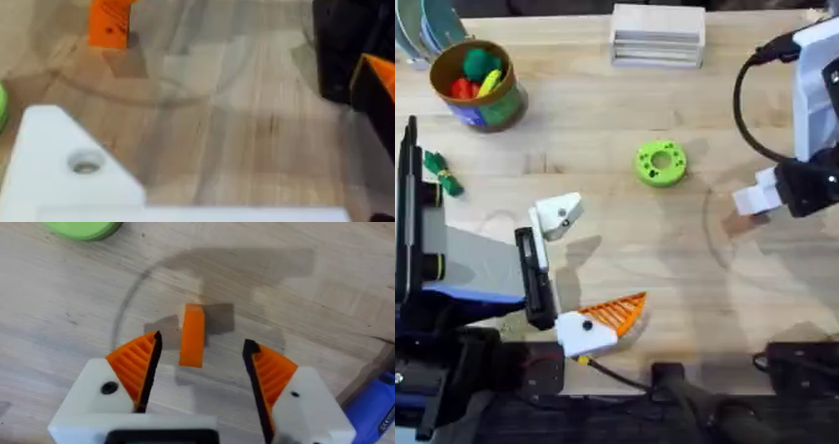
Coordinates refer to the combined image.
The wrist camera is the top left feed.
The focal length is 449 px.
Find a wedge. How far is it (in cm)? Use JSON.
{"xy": [110, 10], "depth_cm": 43.6}
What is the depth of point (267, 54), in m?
0.481
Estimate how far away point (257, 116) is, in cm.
40.4
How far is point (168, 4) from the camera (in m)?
0.544
